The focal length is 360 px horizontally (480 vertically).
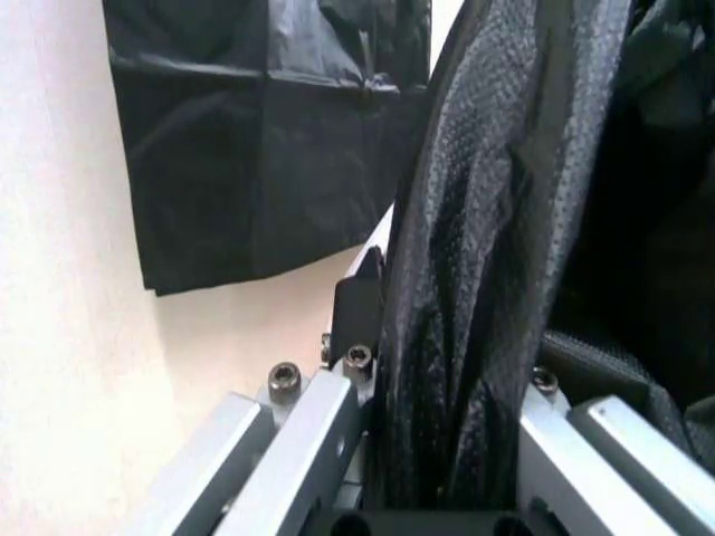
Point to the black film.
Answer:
(469, 279)

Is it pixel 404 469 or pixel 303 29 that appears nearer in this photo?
pixel 404 469

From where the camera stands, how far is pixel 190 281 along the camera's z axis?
0.284 meters

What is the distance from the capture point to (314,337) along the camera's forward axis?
1.370ft

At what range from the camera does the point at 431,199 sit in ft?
0.265

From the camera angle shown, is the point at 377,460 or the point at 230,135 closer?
the point at 377,460

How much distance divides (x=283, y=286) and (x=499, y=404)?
329 millimetres

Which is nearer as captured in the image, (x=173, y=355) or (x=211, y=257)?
(x=211, y=257)

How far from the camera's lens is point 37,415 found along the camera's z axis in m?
0.291

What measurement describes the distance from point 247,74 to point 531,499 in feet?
0.906

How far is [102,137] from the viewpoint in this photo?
0.905ft

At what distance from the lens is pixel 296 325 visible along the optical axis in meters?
0.403

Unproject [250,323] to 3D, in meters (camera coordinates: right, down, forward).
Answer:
(-0.108, 0.040, 0.374)

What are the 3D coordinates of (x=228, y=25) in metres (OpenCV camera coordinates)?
(-0.092, -0.135, 0.261)

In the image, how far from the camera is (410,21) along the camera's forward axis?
357mm

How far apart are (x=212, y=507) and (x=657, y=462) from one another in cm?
8.0

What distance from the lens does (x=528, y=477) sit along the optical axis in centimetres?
7.2

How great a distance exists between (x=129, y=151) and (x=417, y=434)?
25.4 centimetres
